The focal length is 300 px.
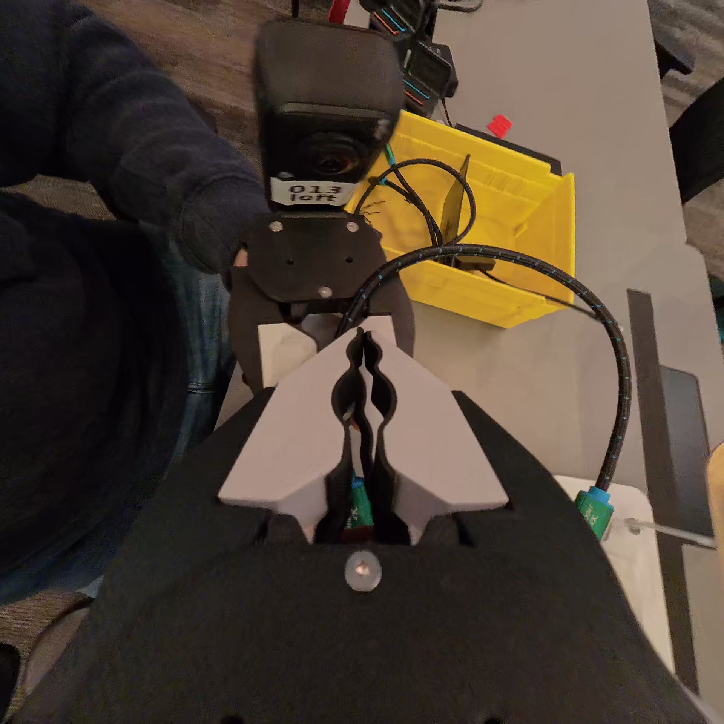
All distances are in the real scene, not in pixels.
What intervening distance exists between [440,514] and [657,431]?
0.58m

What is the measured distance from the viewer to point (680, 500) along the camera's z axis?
1.400 feet

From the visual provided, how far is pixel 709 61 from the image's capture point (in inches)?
88.60

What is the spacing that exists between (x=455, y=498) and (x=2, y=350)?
29.2 cm

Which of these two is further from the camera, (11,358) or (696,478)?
(696,478)

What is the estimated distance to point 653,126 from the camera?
2.254ft

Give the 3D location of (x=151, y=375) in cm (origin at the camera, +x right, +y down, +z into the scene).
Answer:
(-22.3, 1.4, 32.1)

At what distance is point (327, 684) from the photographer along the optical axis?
3.9 centimetres

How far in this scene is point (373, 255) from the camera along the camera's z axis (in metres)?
0.16

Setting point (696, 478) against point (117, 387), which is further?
point (696, 478)

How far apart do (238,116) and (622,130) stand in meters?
1.42

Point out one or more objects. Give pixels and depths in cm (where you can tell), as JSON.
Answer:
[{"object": "braided cable", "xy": [621, 356]}, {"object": "green plug", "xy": [360, 505], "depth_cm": 14.2}, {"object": "grey table", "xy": [548, 372], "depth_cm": 44.4}, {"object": "yellow bin", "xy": [509, 219], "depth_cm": 48.9}]

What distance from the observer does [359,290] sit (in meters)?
0.15

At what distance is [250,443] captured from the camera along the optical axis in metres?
0.08

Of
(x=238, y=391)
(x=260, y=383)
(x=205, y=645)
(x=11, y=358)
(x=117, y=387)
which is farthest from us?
(x=238, y=391)

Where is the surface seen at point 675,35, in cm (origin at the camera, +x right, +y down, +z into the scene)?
(233.3, -242.6, 225.8)

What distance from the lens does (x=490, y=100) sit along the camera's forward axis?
60.7cm

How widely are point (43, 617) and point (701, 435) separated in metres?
1.46
